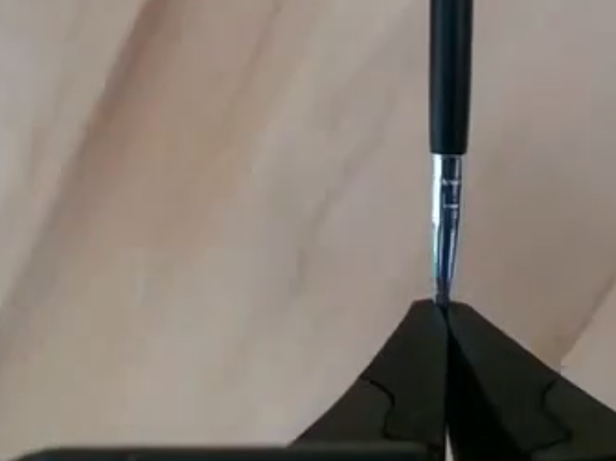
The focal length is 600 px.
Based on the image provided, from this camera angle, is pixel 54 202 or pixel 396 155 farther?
pixel 54 202

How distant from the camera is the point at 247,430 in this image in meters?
0.16

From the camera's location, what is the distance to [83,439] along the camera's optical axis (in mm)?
175

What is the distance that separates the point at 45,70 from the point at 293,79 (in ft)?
0.23

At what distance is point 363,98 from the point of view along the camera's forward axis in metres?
0.14

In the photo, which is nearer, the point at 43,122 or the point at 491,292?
the point at 491,292

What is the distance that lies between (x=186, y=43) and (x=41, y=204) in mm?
60

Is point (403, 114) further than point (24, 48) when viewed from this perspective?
No

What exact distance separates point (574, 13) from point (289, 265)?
0.297 ft

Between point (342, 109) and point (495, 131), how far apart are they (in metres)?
0.04

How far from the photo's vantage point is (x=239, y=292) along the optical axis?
0.16 meters

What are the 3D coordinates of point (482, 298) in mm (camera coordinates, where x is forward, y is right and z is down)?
(139, 42, 16)

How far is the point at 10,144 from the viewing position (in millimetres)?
174

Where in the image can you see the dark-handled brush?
(449, 22)

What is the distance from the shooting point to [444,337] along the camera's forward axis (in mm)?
87

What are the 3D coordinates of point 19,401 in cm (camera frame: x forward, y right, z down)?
(18.0, -8.1, 4.9)

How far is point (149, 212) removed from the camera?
0.16m

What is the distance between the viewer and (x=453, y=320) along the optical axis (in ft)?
0.31
